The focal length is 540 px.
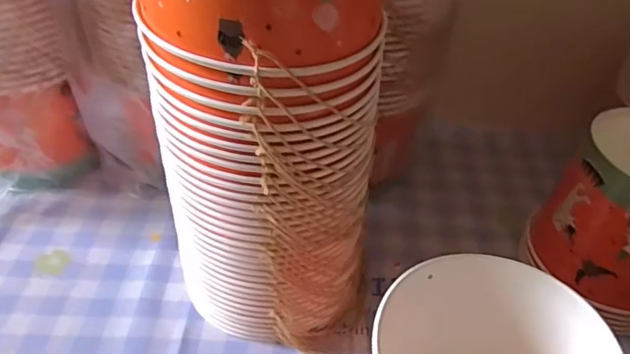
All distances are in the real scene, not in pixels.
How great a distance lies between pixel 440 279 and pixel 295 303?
0.126m

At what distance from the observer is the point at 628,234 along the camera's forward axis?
0.441 m

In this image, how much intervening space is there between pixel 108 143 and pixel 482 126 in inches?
19.61

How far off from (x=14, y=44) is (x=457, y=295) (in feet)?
1.481

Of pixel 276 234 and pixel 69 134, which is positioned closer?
pixel 276 234

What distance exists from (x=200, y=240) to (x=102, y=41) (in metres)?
0.209

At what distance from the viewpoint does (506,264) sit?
390mm

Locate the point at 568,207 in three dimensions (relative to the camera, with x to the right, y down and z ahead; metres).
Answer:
(0.238, 0.028, 0.485)

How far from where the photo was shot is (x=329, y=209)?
0.397m

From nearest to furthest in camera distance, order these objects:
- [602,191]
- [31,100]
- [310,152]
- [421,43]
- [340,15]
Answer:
[340,15] → [310,152] → [602,191] → [421,43] → [31,100]

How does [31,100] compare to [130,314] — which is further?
[31,100]

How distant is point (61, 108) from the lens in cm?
58.1

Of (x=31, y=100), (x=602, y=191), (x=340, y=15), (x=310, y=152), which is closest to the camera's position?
(x=340, y=15)

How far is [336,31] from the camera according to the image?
310 mm

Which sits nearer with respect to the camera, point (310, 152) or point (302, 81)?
point (302, 81)

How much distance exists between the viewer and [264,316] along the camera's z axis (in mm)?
453

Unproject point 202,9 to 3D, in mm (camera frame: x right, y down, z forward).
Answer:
(-59, -89, 297)

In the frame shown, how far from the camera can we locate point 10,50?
523mm

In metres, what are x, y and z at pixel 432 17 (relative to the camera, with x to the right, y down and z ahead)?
(0.109, -0.146, 0.490)

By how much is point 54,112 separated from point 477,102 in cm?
54.4

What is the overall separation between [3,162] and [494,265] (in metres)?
0.512

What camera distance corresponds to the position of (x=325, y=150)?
35.9cm

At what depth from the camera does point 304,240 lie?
40.3 centimetres
